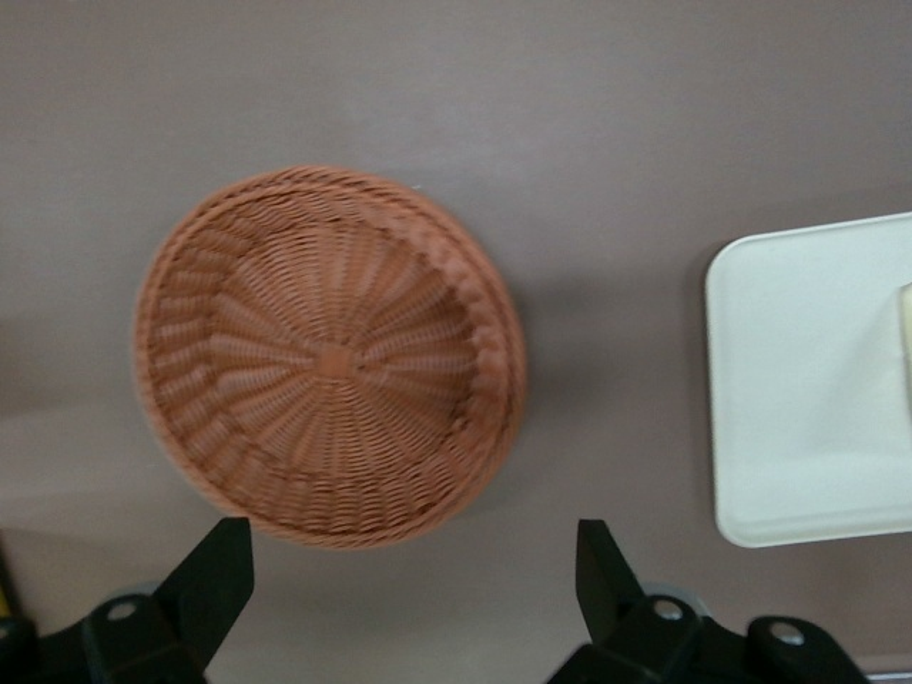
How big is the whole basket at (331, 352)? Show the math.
Physical size ≈ 28.7 cm
Opposite edges: (136, 356), (523, 356)
Apparent size = 523 − 136 = 387 px
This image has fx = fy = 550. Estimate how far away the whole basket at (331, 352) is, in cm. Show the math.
Distance = focal length × physical size ÷ apparent size = 550 × 28.7 ÷ 387 = 40.8 cm
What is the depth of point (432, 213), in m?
0.367
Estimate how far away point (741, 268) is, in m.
0.423
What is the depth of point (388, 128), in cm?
41.2
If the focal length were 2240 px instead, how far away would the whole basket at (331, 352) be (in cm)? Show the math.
Distance = focal length × physical size ÷ apparent size = 2240 × 28.7 ÷ 387 = 166.1 cm
